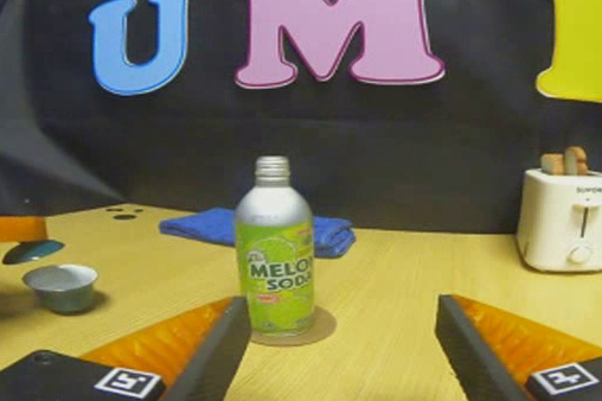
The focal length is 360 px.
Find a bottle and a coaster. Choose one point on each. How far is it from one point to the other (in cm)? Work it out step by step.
Bottle: pixel (271, 217), depth ≈ 27.2 cm
Coaster: pixel (324, 324), depth ≈ 31.4 cm
Difference across the image ≈ 12.5 cm
Depth difference = 31.4 - 27.2 = 4.2 cm
Distance = √(difference across the image² + depth difference²) = √(12.5² + 4.2²) = 13.2 cm
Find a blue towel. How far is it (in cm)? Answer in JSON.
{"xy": [203, 226], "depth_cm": 58.9}
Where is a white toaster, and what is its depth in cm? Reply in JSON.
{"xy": [571, 202], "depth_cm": 37.8}
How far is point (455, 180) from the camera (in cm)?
57.8
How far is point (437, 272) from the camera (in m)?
0.44
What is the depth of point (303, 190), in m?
0.65
